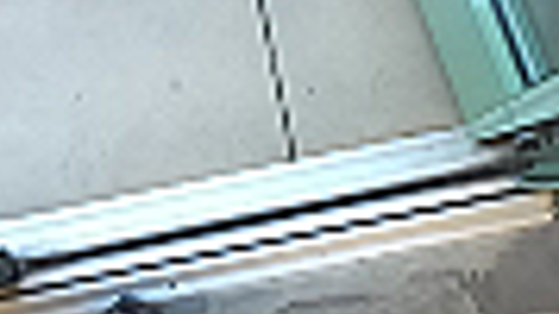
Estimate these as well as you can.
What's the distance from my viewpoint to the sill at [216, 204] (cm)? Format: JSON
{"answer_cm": 112}
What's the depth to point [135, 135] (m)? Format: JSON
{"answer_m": 1.15}
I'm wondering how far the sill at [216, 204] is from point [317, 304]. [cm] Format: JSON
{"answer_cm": 27}
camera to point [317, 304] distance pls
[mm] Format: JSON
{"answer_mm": 1073}
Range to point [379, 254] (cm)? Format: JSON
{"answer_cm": 106}
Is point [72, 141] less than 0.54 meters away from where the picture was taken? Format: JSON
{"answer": false}
